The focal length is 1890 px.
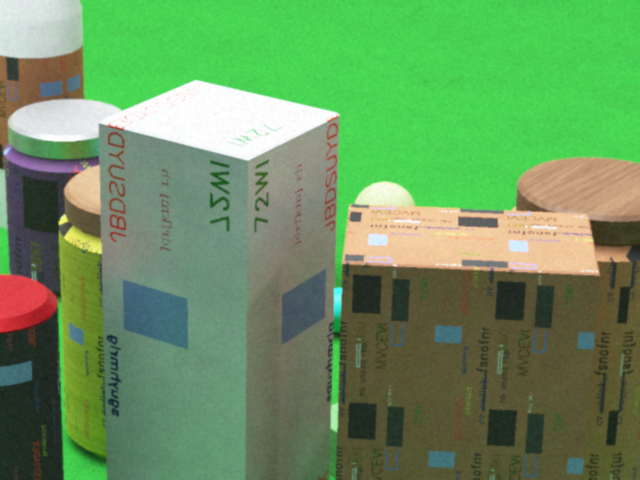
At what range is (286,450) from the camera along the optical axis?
0.807 metres

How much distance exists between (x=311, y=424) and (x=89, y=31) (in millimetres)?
838

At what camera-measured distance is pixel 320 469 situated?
838 millimetres

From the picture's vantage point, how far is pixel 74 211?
34.80 inches

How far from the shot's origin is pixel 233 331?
761 mm

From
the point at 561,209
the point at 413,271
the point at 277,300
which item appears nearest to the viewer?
the point at 413,271

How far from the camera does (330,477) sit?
91.5 cm

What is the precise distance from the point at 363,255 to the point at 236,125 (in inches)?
3.22

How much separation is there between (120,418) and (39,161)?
0.960 feet

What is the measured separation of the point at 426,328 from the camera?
2.386 ft

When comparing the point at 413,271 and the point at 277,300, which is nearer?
the point at 413,271

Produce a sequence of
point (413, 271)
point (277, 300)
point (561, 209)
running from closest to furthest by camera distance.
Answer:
point (413, 271) < point (277, 300) < point (561, 209)

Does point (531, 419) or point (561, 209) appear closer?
point (531, 419)

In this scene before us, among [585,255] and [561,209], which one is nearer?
[585,255]

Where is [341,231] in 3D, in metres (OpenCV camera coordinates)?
(0.014, -0.005, 1.202)

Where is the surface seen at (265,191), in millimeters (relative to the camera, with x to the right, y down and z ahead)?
(-21, -19, 745)

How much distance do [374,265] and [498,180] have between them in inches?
23.02

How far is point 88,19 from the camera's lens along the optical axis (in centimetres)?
162.9

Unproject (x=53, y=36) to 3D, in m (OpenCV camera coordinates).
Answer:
(-0.161, -0.123, 1.142)

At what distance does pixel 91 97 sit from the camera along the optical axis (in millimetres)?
1436

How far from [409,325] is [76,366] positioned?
239mm

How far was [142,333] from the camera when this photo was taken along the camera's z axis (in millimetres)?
789

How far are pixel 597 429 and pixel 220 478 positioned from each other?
0.191 meters
